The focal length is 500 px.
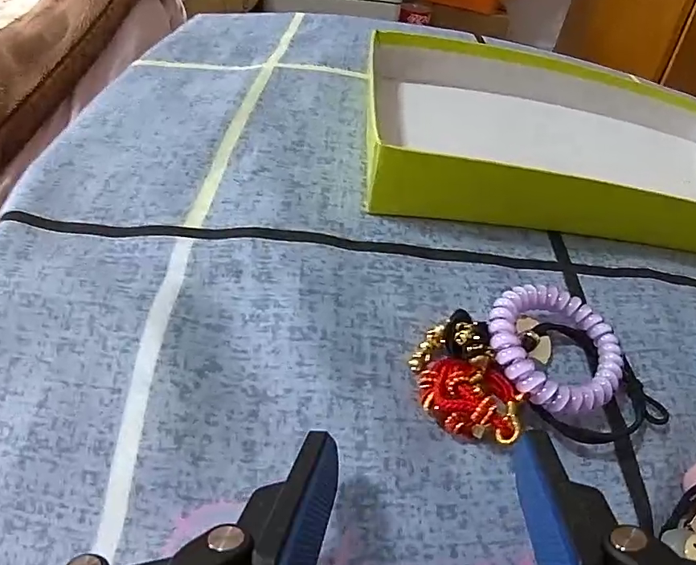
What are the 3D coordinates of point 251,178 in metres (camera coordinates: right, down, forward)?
(-0.044, -0.046, 0.217)

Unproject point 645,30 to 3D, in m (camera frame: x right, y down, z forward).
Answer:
(0.711, -0.654, 0.957)

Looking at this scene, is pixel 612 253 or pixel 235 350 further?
pixel 612 253

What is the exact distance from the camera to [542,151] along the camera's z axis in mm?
258

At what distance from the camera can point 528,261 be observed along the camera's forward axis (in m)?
0.196

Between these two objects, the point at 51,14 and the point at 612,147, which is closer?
the point at 612,147

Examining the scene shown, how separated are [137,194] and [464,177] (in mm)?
141

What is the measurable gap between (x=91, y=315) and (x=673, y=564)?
178mm

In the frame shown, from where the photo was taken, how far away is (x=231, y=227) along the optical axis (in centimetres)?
19.5

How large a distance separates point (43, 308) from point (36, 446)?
5.3 centimetres

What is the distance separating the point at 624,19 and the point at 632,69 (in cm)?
18.6

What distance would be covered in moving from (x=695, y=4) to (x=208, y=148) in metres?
1.110

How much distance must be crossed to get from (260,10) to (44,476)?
139.3 cm

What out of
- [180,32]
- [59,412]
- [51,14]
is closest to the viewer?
[59,412]

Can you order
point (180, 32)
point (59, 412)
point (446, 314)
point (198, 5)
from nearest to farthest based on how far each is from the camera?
point (59, 412) < point (446, 314) < point (180, 32) < point (198, 5)

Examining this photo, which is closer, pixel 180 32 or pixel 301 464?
pixel 301 464

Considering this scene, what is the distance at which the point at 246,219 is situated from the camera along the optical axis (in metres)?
0.198

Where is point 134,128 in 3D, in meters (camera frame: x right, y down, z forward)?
(-0.118, -0.084, 0.243)

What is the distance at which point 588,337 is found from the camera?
16.5 centimetres

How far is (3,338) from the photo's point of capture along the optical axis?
146mm

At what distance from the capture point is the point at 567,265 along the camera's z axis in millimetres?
196

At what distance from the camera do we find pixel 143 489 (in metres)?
0.121

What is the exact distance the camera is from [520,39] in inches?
64.67
